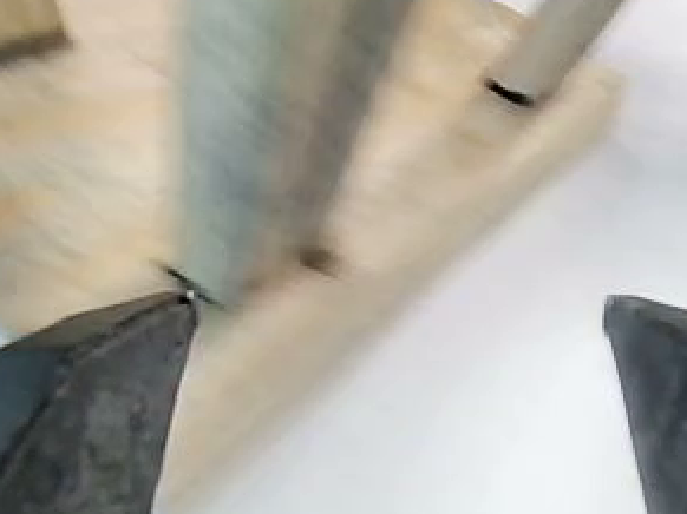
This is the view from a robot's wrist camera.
Between point (360, 406) and point (659, 170), how far is it in cm? Answer in JSON.
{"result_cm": 19.0}
point (433, 354) vs point (119, 430), which is further away
Answer in JSON.
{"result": "point (433, 354)"}
What is the range offset of point (518, 97) behind point (149, 501) in cm? Answer in JSON.
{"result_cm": 16.7}
Along the camera's depth axis, how much farther is point (659, 170) than point (437, 335) in cm? Answer in JSON.
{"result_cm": 9.7}
Depth of point (360, 406) from the viewer in cm? Answer in JSON.
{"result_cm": 17.3}
